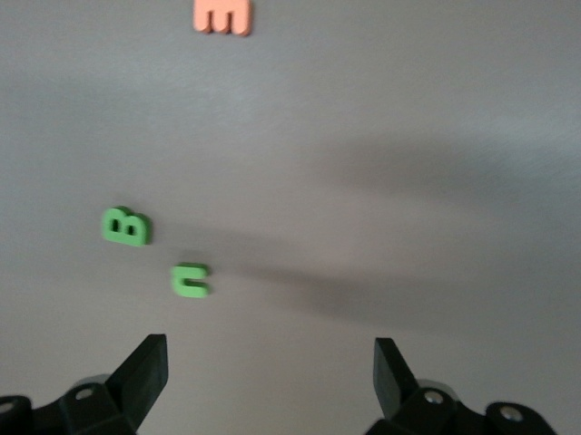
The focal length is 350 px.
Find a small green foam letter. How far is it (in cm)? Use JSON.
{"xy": [123, 227], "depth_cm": 24.5}
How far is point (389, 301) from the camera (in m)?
0.241
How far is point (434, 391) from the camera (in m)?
0.106
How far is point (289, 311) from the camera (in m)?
0.252
